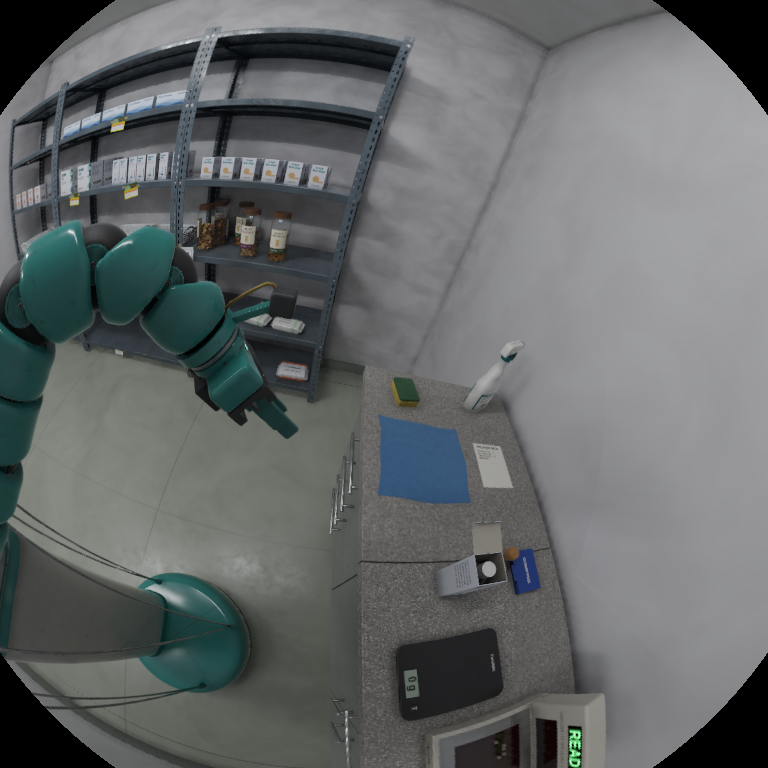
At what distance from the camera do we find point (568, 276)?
2.394 ft

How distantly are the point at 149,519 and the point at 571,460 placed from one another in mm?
1779

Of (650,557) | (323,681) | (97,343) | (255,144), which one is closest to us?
(650,557)

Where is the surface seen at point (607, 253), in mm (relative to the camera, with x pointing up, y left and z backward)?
(371, -636, -565)

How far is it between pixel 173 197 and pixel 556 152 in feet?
5.73

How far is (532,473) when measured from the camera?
76.4 centimetres

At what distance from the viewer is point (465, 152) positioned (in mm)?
1140

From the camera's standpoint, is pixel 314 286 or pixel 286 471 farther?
pixel 314 286

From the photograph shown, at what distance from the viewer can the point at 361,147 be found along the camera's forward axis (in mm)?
1131

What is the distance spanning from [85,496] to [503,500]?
1984mm

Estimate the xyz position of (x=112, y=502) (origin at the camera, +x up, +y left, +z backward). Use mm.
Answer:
(-626, 1434, -901)

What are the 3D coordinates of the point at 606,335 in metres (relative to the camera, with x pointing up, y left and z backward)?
(0.127, -0.585, -0.574)

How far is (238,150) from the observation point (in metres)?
1.05

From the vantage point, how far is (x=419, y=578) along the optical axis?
47.4cm

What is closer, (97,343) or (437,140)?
(437,140)

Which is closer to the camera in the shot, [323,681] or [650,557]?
[650,557]

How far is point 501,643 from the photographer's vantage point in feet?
1.25

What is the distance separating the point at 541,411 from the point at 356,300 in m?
1.36

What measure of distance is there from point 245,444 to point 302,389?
0.51 m

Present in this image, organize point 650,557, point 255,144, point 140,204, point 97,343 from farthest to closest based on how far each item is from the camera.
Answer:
point 97,343, point 140,204, point 255,144, point 650,557

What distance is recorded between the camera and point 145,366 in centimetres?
157.8

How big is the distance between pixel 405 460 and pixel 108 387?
211.9 cm

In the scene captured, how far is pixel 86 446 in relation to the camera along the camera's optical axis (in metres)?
1.00
